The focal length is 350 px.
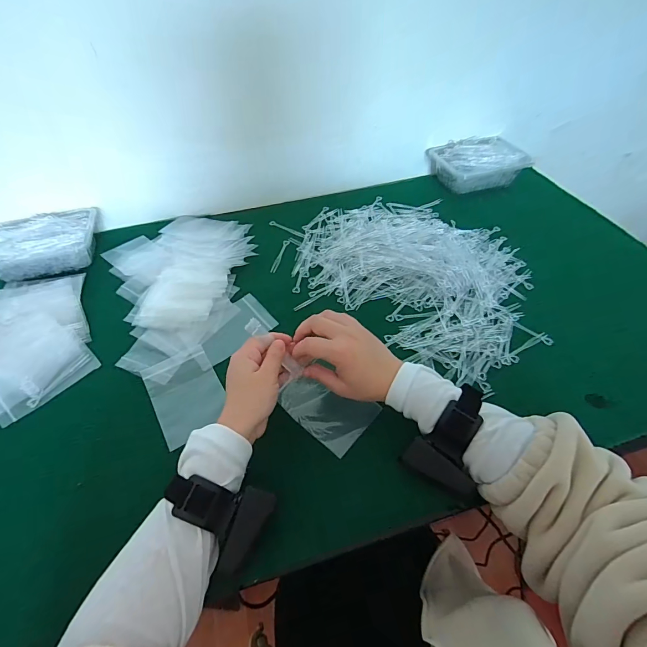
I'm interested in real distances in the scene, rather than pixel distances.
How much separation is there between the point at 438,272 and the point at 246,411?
0.361m

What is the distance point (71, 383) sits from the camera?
18.10 inches

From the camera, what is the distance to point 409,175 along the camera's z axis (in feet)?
2.501

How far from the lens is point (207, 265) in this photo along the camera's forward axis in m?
0.551

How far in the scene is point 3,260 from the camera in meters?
0.547

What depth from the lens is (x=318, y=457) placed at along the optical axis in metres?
0.387

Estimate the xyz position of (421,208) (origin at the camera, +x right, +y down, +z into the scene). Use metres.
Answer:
(0.189, -0.223, 0.688)

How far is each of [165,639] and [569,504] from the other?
34.2 centimetres

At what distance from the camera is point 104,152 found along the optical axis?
86.3cm

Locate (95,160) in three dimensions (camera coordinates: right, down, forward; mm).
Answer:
(-554, -395, 860)

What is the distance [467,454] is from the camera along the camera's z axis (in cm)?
35.3

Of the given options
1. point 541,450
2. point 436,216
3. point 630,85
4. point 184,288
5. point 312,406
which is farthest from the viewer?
point 630,85

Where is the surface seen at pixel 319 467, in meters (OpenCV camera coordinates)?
(-0.004, 0.155, 0.382)

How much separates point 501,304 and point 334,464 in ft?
1.097

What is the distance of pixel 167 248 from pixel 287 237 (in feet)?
0.686

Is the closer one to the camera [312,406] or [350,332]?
[350,332]

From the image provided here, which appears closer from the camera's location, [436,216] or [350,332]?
[350,332]

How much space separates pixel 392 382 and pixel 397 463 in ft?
0.298

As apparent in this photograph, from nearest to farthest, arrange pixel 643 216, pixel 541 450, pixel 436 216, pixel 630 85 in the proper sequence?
pixel 541 450
pixel 436 216
pixel 630 85
pixel 643 216

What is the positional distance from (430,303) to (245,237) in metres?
0.331

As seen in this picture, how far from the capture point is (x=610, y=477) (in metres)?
0.300

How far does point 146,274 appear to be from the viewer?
1.892ft

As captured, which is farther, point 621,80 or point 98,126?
point 621,80
